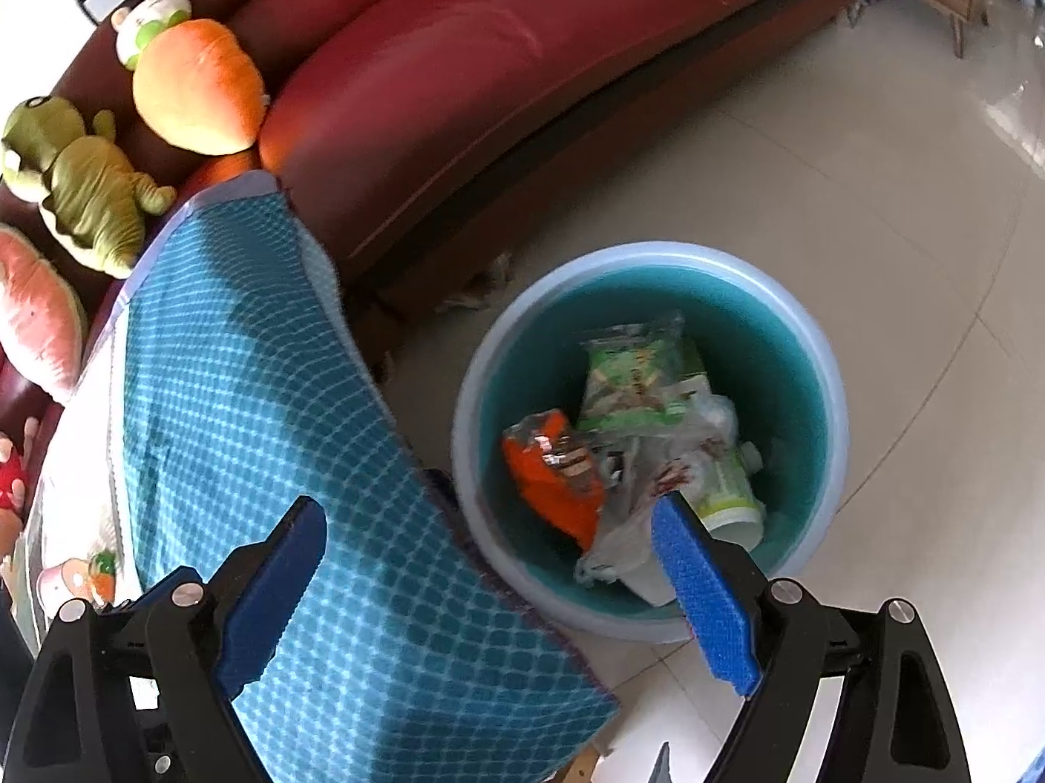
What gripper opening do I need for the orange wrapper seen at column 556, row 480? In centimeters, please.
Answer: 4.8
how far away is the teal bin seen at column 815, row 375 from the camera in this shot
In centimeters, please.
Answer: 20.9
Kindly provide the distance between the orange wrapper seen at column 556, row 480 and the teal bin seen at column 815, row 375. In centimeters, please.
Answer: 16.5
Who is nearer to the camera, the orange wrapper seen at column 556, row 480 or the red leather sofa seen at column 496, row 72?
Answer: orange wrapper
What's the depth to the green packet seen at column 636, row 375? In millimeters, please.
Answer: 279
